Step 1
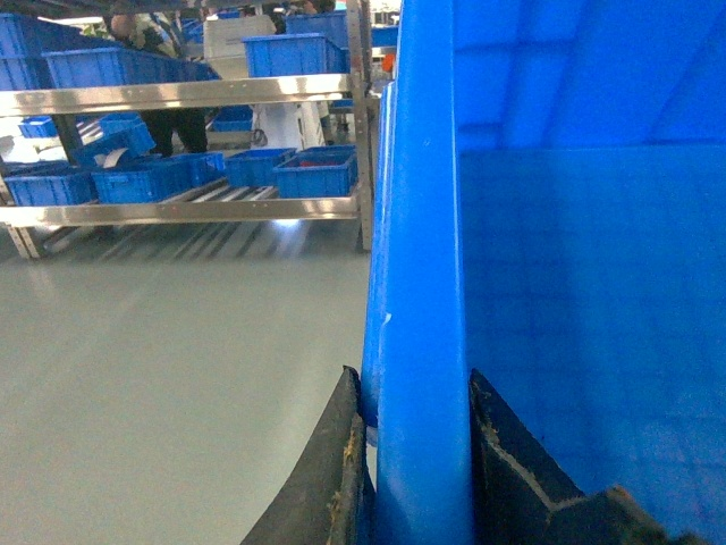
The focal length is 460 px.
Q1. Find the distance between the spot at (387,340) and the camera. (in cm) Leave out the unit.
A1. 8.2

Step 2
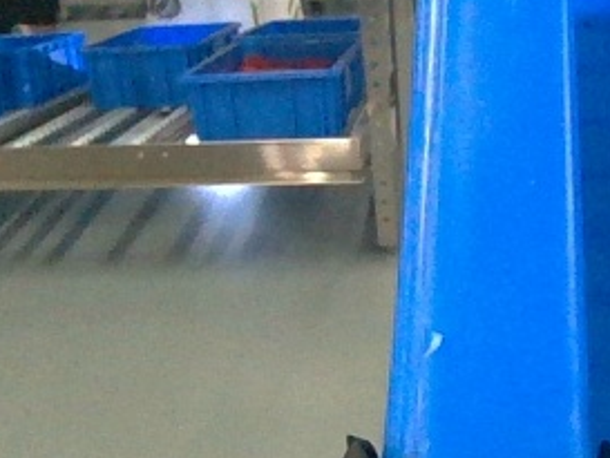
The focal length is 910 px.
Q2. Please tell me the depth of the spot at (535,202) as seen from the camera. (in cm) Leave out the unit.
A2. 8.7

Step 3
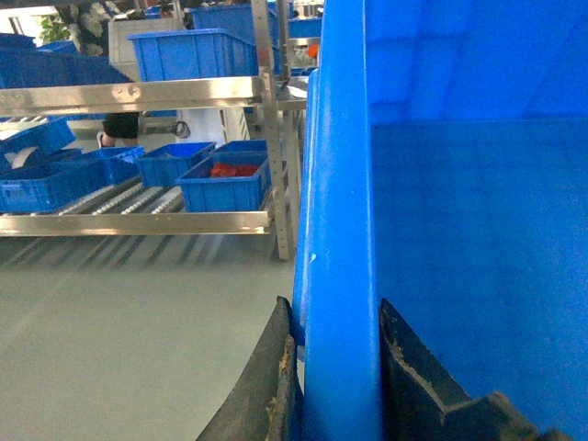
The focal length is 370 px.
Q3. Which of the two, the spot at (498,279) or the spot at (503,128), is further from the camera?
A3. spot at (503,128)

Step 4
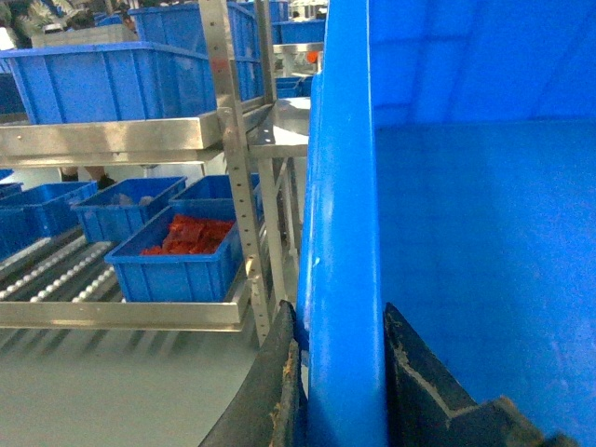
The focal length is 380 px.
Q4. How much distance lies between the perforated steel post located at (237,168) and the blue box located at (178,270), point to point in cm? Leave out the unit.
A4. 35.7

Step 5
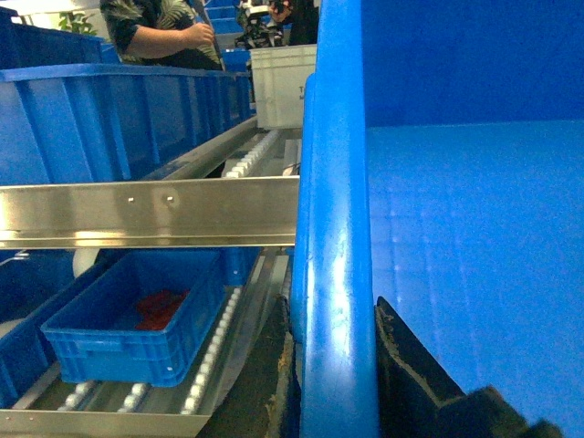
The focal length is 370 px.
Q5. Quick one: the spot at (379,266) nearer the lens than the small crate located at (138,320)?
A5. yes

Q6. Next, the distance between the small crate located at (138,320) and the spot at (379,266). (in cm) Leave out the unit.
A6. 115.1

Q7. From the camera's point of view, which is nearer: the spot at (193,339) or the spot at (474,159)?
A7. spot at (474,159)

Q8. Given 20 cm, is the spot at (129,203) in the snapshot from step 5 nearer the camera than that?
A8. no

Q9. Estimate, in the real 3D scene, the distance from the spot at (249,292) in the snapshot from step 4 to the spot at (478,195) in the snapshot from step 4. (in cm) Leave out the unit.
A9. 103.1

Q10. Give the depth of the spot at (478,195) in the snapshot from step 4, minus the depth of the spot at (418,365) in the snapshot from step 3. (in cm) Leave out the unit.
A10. 19.8

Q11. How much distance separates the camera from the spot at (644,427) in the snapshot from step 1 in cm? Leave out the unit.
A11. 21.4

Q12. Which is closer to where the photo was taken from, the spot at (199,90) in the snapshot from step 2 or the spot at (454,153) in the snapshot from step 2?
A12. spot at (454,153) in the snapshot from step 2

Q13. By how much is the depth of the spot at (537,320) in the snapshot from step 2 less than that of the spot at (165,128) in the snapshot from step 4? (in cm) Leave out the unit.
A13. 77.4

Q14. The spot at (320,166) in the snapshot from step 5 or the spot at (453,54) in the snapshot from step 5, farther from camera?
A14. spot at (453,54) in the snapshot from step 5

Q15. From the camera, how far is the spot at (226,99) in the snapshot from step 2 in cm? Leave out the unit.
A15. 203.8

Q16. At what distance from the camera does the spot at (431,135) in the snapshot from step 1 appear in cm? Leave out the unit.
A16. 10.3

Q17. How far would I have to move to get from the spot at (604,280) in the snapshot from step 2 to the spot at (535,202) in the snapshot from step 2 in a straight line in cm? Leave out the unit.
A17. 17.6

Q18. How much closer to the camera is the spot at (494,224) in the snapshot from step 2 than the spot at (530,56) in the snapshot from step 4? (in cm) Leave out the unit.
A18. 15.5

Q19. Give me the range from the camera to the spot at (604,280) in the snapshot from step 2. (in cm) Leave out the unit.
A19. 25.1

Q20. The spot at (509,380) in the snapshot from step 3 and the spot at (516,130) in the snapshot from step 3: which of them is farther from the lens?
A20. spot at (516,130) in the snapshot from step 3

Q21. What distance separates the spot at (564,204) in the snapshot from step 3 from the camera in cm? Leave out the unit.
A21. 25.5

